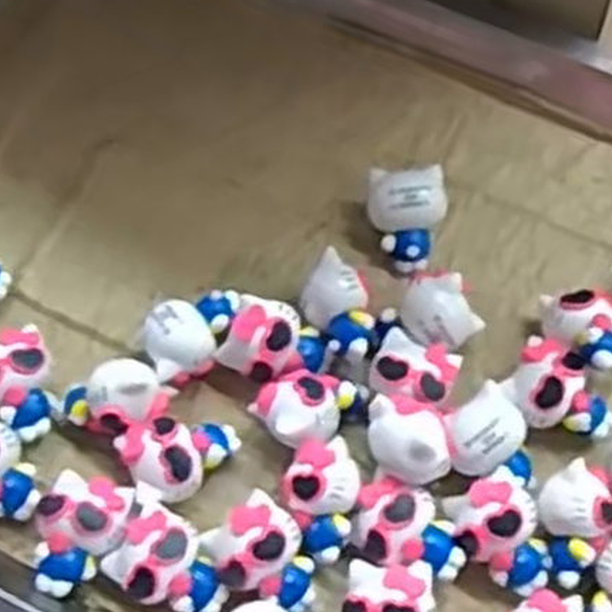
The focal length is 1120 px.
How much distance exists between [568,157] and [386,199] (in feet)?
0.23

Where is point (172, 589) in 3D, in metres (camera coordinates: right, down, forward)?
(-0.038, 0.081, 0.321)

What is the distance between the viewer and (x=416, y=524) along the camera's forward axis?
0.32m

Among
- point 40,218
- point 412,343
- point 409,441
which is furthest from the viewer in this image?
point 40,218

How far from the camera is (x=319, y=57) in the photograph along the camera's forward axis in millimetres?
409

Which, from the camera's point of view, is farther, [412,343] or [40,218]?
[40,218]

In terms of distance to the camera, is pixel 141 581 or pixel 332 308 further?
pixel 332 308

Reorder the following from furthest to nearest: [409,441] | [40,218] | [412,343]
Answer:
[40,218]
[412,343]
[409,441]

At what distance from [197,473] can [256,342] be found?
0.143ft

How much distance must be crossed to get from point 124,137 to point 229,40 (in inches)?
2.13

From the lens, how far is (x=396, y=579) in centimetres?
31.2

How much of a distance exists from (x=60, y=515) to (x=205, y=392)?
0.207 ft

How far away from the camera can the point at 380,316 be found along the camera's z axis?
1.164 ft

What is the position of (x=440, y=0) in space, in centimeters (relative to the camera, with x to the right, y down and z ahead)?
(5.1, -11.5, 42.2)

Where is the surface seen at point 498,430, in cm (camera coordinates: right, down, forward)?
(5.7, 3.7, 33.1)

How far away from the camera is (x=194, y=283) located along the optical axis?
37.9cm

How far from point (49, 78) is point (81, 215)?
5.9 cm

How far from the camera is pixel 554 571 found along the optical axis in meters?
0.32

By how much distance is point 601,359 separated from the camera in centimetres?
33.5

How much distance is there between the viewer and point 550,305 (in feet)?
1.15

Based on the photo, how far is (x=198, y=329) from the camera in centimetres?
35.2

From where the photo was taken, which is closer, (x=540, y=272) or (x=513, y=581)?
(x=513, y=581)

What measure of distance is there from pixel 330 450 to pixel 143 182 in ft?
0.41
